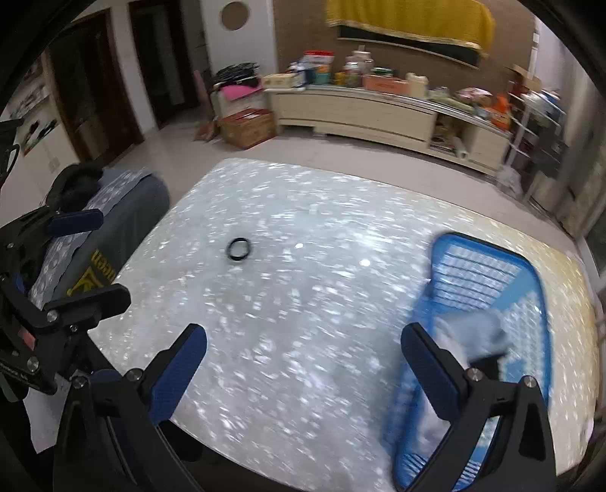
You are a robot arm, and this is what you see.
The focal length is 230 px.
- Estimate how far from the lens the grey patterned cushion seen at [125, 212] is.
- Roughly 56.3 cm.
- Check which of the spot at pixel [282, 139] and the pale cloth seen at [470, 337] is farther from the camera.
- The spot at pixel [282, 139].
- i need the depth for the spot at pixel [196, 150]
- Roughly 163.7 cm.
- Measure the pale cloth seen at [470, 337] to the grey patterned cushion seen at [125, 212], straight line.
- Roughly 87.4 cm.
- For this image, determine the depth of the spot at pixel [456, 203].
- Roughly 110.2 cm.
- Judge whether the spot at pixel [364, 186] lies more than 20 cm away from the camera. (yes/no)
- Yes.
